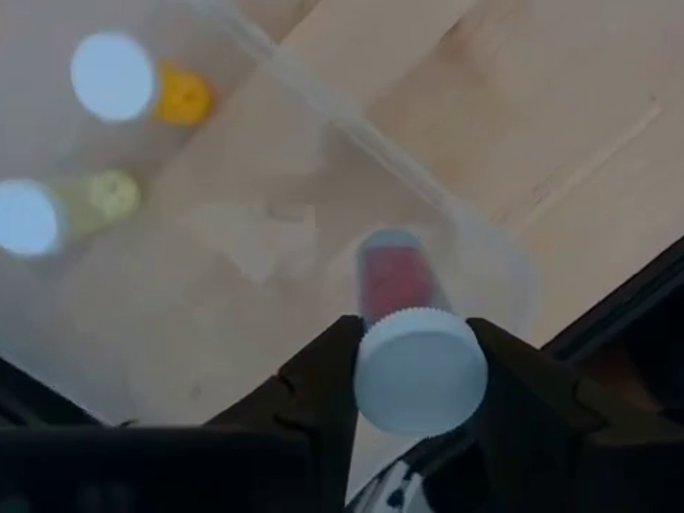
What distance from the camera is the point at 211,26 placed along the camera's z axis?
20.8cm

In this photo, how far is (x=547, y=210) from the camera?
0.222 metres

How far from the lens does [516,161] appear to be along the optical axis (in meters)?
0.216

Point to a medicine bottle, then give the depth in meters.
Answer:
[395, 278], 0.106 meters

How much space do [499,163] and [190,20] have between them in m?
0.154

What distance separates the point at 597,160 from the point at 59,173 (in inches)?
10.18

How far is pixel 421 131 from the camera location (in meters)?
0.215

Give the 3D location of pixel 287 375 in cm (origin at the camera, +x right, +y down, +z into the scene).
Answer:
(-0.9, 1.9, 7.4)

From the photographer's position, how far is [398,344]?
80 mm

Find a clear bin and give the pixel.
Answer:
[342,136]

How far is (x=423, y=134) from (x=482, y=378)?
155mm

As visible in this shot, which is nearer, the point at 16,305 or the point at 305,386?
the point at 305,386

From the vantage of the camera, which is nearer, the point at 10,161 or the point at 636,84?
the point at 636,84

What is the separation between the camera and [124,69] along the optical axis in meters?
0.152

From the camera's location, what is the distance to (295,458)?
1.97 inches

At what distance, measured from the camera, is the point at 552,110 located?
0.210m

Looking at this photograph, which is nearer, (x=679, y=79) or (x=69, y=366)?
(x=679, y=79)

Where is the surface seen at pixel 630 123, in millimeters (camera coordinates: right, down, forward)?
(138, -64, 210)

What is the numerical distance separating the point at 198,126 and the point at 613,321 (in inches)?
9.16
